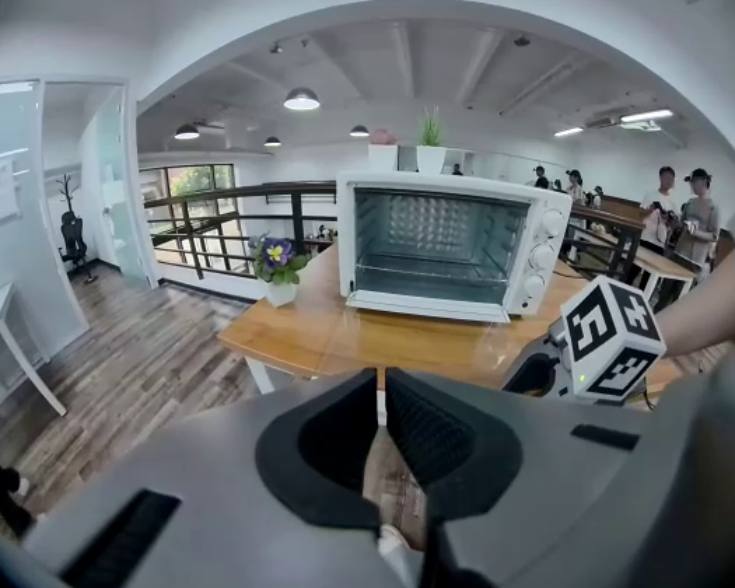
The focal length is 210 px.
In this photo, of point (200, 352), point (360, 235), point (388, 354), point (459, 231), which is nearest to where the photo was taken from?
point (388, 354)

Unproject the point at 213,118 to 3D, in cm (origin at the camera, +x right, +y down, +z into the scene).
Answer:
(-353.1, -376.6, 313.4)

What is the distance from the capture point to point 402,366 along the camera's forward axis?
0.32m

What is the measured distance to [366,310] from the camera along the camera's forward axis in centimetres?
44.1

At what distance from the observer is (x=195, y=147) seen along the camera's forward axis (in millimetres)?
3482

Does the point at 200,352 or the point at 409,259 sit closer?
the point at 409,259

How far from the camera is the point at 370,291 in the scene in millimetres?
443

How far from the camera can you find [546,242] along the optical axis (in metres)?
0.30

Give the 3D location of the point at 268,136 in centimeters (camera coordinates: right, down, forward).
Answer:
(-302.8, -456.0, 490.1)

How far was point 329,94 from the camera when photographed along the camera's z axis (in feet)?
12.14

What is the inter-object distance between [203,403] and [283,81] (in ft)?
17.67

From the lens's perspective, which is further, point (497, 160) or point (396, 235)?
point (497, 160)

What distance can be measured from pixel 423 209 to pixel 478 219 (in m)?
0.16

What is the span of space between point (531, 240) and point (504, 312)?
0.15 meters

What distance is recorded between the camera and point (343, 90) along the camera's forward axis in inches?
139.77

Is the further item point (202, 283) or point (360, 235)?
point (202, 283)

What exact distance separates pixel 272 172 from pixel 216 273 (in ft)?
17.33

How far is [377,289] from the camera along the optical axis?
17.60 inches

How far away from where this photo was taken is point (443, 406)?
65 mm

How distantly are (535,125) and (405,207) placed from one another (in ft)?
21.44

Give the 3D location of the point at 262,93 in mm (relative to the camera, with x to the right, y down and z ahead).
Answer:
(-2415, -4326, 3150)

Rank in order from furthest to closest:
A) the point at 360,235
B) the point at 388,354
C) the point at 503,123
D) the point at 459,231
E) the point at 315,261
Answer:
the point at 503,123, the point at 315,261, the point at 459,231, the point at 360,235, the point at 388,354

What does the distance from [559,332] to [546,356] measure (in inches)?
1.23
